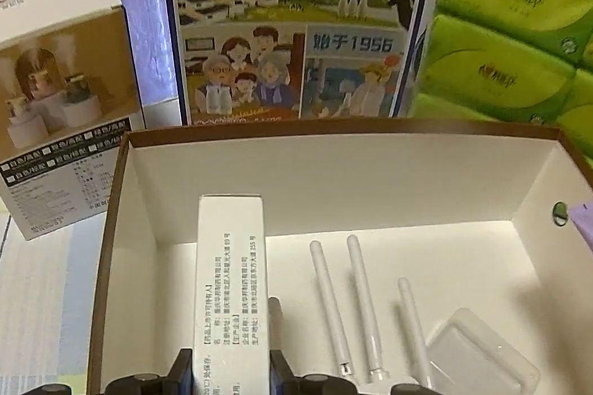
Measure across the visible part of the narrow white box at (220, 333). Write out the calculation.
Real size ≈ 2.4 cm
Edge pixels: (194, 333), (268, 335)
Apparent size = √((268 - 194)² + (335 - 333)²) = 74 px
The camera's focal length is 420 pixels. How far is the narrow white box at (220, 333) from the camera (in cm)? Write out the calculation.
Depth = focal length × real size / apparent size = 420 × 2.4 / 74 = 13.6 cm
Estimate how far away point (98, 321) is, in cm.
18.0
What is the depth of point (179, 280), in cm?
32.5
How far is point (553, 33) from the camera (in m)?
0.223
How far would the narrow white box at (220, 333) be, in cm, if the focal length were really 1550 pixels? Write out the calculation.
Depth = focal length × real size / apparent size = 1550 × 2.4 / 74 = 50.3 cm
